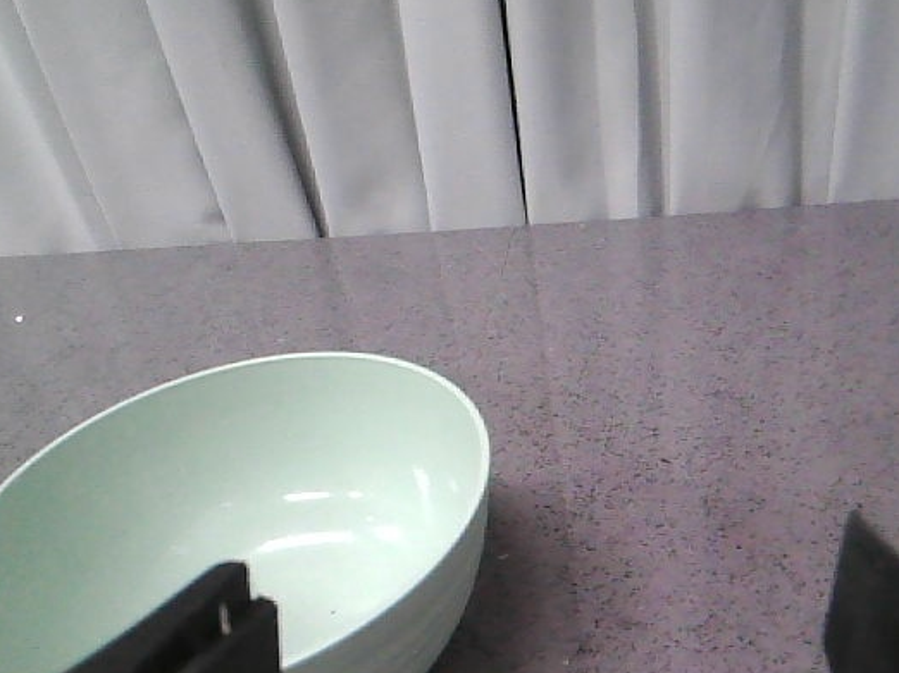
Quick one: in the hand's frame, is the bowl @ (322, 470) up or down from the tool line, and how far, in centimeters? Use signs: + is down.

11.7

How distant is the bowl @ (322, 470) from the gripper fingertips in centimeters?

32.2

